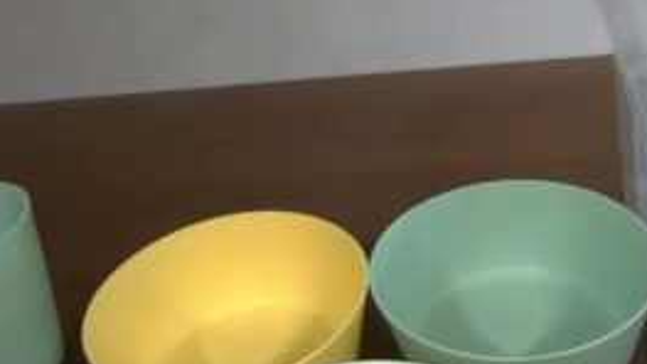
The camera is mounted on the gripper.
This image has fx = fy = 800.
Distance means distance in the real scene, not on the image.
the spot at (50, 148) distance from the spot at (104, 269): 18.9 cm
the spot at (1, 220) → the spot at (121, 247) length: 10.9 cm
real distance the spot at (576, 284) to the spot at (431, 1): 29.8 cm
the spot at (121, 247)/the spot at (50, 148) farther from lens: the spot at (50, 148)
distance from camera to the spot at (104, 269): 46.1 cm
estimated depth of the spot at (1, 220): 37.1 cm
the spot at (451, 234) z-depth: 37.5 cm
